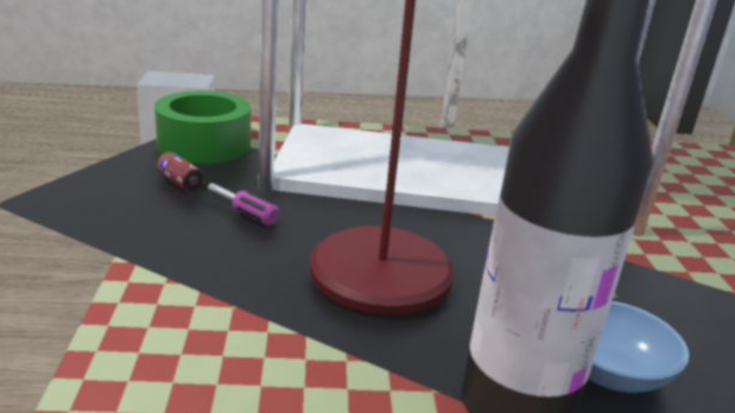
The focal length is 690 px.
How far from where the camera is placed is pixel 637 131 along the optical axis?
1.163 ft

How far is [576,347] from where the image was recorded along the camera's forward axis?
402 millimetres

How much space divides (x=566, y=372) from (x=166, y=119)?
51.7 centimetres

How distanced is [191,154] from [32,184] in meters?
1.874

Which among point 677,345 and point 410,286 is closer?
point 677,345

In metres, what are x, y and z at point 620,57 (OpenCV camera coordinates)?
(0.124, -0.073, 0.346)

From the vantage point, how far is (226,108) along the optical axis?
82.8cm

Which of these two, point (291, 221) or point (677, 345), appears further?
point (291, 221)

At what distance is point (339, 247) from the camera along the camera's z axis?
1.950 ft

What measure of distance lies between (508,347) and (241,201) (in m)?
0.331

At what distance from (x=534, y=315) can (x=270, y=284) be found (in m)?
0.247

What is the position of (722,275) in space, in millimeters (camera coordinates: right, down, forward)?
(327, 64, 645)

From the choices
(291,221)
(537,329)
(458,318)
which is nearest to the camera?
(537,329)

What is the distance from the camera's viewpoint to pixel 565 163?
35.3cm

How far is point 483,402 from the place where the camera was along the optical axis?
1.435 ft

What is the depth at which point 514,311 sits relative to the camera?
1.310 feet

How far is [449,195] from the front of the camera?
715 millimetres

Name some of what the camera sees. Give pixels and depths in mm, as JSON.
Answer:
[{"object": "battery", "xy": [181, 172], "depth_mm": 691}, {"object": "bowl", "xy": [637, 351], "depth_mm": 519}, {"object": "bottle", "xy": [568, 208], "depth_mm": 361}]
